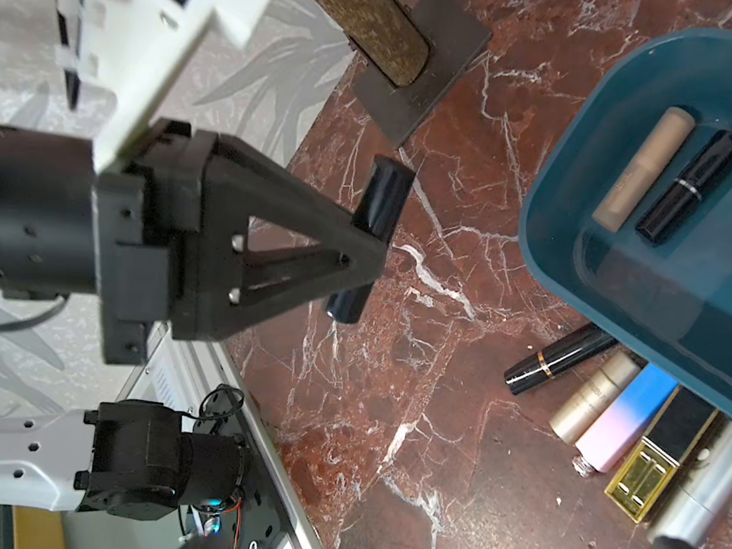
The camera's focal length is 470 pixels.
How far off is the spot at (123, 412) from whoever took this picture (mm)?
The spot at (123, 412) sits about 441 millimetres away.

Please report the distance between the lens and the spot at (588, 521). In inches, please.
11 inches, roughly.

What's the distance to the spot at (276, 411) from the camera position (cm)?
Looks like 51 centimetres.

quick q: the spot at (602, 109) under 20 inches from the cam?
Yes

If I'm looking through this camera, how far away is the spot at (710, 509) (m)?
Estimated at 0.22 metres.

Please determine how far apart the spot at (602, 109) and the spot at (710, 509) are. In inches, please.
About 9 inches, straight-line.

